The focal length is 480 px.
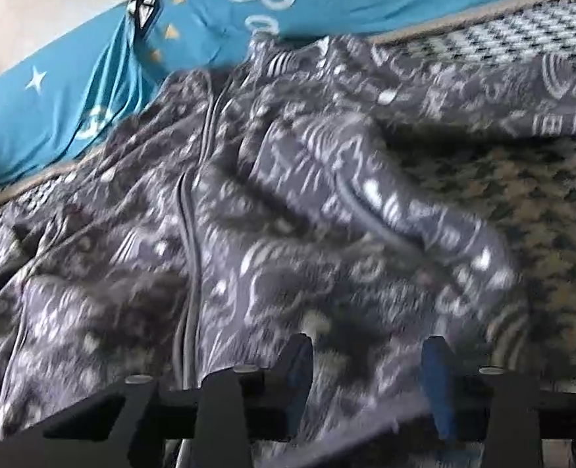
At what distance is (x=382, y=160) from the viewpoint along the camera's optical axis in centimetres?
23.8

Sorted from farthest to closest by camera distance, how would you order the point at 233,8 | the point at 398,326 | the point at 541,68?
1. the point at 233,8
2. the point at 541,68
3. the point at 398,326

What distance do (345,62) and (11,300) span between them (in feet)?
1.116

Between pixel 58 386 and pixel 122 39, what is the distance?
1.572 ft

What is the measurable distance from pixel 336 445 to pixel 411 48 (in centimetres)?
41.9

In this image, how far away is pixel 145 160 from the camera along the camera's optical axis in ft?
1.487

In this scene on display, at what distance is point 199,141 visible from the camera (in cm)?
44.9

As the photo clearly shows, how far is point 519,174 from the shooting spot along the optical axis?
25.6 cm

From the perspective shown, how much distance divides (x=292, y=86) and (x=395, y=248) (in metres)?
0.295

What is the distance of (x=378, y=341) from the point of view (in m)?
0.183

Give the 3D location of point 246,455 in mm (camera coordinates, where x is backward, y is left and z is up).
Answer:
(-64, 7, -30)

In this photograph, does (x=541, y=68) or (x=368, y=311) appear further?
(x=541, y=68)

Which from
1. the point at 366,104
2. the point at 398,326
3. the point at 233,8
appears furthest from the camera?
the point at 233,8

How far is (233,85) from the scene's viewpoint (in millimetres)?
516

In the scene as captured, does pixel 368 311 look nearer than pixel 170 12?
Yes

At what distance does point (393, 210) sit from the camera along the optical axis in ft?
0.749

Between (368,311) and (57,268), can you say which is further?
(57,268)

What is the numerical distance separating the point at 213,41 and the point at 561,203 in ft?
1.495

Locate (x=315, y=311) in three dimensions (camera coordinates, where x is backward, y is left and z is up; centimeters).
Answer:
(-19.3, -1.1, -3.0)

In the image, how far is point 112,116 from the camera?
610 mm

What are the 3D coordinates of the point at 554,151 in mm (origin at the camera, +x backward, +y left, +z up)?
(-263, -158, 50)

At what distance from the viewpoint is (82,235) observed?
1.229ft

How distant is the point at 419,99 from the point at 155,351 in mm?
255
